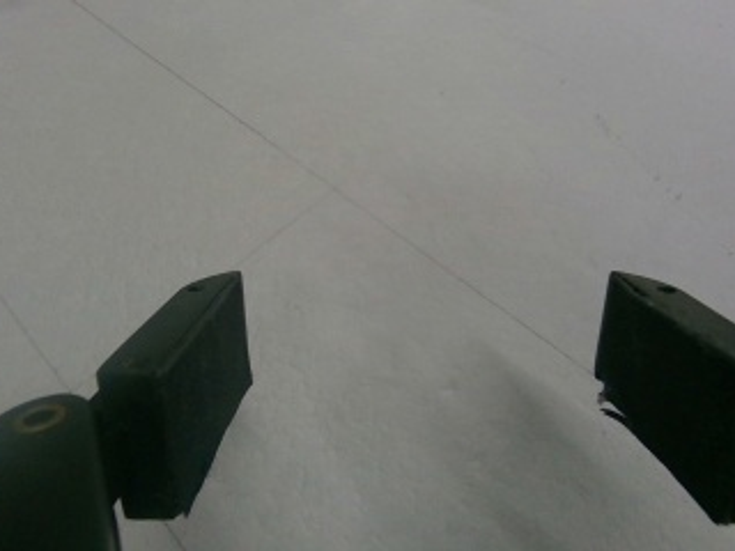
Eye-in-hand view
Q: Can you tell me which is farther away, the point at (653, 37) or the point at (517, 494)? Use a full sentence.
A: Looking at the point at (653, 37) and the point at (517, 494), the one further back is the point at (653, 37).
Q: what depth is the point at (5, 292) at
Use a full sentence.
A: Relative to the camera, the point at (5, 292) sits at a depth of 14.4 cm.
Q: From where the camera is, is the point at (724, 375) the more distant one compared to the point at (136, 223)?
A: no
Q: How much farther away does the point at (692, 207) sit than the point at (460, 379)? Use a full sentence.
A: The additional distance from the camera to the point at (692, 207), beyond the point at (460, 379), is 3.0 cm.
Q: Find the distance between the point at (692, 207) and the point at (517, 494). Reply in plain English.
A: Straight-line distance, the point at (692, 207) to the point at (517, 494): 11.0 cm.
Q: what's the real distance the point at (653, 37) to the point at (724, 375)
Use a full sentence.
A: The real-world distance between the point at (653, 37) and the point at (724, 375) is approximately 19.7 cm.
